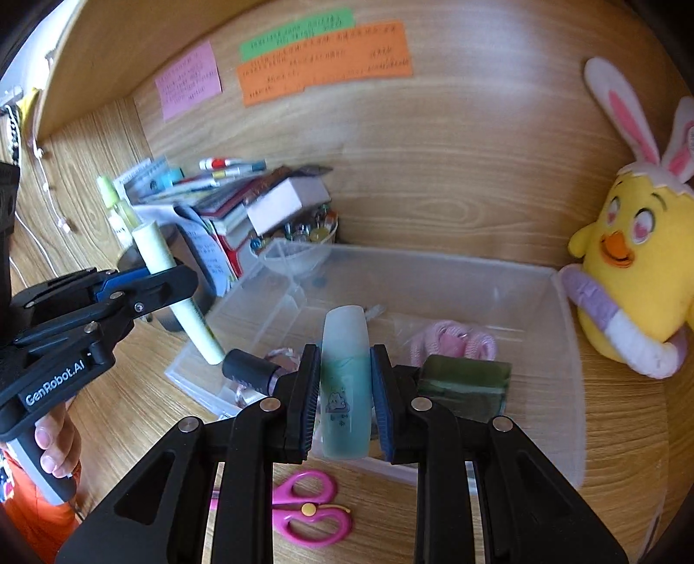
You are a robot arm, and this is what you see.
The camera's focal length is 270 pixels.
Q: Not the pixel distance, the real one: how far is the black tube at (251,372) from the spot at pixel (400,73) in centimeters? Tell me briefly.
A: 29.7 centimeters
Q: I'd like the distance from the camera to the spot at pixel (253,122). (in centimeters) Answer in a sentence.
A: That's 28.4 centimeters.
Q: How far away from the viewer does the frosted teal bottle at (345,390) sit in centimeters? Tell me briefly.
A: 10.5 centimeters.
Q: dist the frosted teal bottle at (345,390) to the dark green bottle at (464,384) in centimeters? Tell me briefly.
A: Estimated: 6.9 centimeters.
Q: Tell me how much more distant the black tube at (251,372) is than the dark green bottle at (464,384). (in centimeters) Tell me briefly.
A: 5.4 centimeters more distance.
